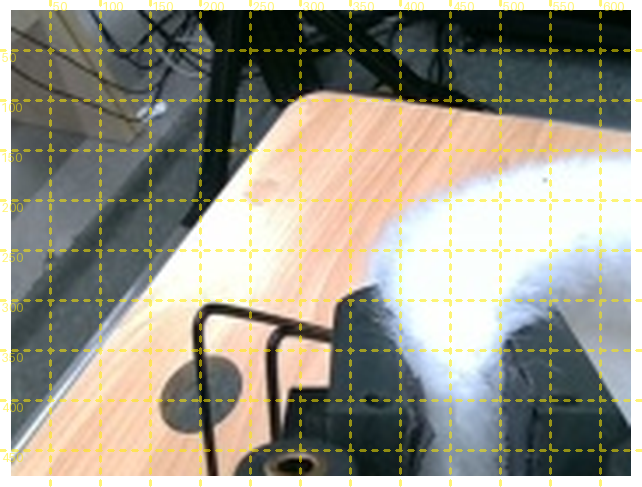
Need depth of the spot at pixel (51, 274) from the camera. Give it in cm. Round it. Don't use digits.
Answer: one hundred forty-five centimetres
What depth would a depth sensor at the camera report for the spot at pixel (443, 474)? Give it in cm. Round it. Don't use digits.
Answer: nine centimetres
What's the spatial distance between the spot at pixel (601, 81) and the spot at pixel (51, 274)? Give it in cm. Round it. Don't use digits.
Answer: one hundred eight centimetres
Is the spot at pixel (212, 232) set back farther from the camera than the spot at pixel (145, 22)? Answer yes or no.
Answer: no
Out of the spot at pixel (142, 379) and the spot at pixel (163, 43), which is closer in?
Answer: the spot at pixel (142, 379)
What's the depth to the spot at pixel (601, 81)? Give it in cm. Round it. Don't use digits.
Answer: one hundred thirty-nine centimetres
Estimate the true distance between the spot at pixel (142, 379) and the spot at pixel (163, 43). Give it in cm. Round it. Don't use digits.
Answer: one hundred fifty-five centimetres
